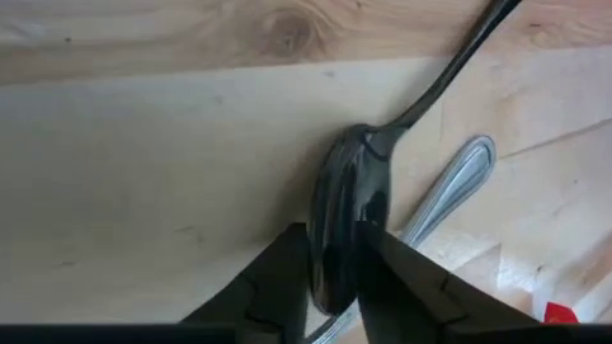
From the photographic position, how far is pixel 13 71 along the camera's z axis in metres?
0.07

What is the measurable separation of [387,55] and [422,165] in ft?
0.14

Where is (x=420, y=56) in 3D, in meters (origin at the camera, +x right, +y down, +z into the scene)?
(0.036, -0.037, 0.130)

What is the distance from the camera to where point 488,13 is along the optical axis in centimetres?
14.6

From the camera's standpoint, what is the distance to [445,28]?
0.14m

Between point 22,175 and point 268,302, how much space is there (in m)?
0.05

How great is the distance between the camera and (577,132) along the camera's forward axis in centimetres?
22.7

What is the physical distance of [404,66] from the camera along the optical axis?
126 mm

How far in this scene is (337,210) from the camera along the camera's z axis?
104mm

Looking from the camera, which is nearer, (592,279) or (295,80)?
(295,80)

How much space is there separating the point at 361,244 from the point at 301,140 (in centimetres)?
3.1

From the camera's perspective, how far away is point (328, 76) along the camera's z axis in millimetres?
109

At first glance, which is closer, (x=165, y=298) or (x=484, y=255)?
(x=165, y=298)

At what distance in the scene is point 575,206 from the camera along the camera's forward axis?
251 mm

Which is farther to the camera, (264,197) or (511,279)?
(511,279)

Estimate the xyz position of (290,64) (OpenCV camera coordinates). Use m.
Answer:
(-0.004, -0.026, 0.100)
